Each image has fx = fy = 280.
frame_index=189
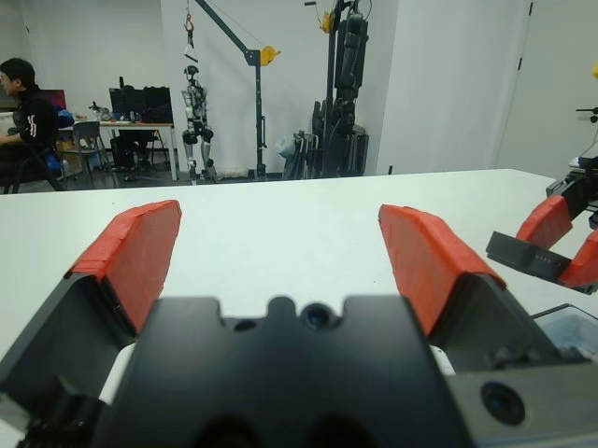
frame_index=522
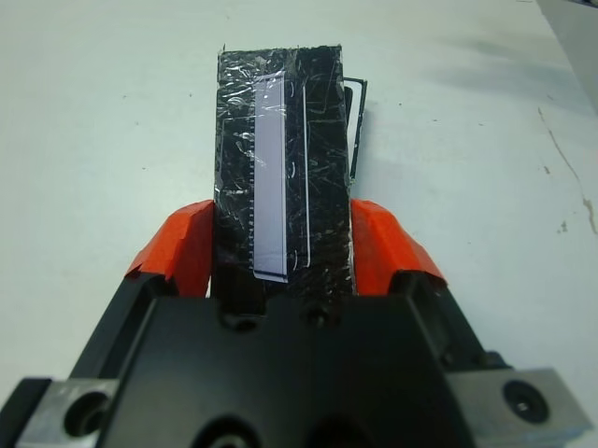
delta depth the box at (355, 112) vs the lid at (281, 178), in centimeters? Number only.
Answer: 9.0
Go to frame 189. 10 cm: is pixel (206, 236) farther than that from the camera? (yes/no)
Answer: Yes
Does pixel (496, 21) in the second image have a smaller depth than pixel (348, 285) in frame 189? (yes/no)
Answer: No
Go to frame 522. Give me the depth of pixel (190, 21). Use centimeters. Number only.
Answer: 31.0
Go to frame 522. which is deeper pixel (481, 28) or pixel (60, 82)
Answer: pixel (481, 28)
